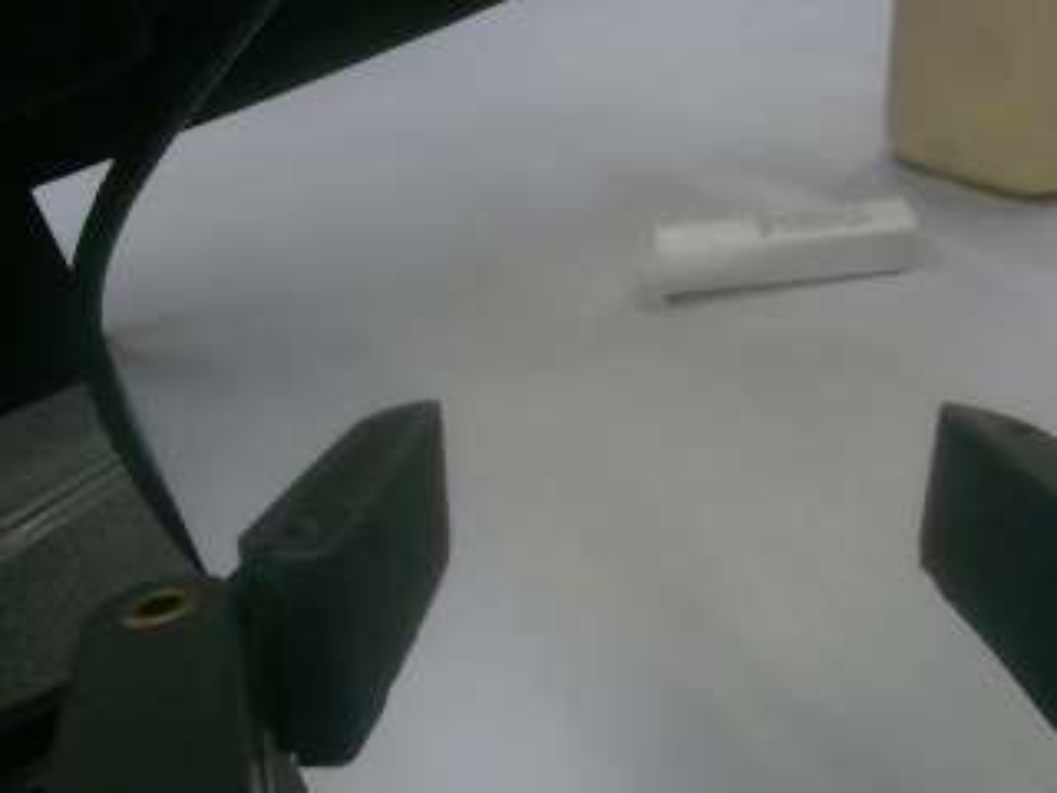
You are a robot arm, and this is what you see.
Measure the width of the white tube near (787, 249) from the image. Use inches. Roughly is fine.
1 in.
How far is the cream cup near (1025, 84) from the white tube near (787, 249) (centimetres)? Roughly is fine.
10 cm.
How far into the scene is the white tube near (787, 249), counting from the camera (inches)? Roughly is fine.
10 in.
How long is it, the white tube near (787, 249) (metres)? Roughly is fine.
0.09 m.
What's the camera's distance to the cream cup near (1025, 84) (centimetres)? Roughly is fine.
24 cm.
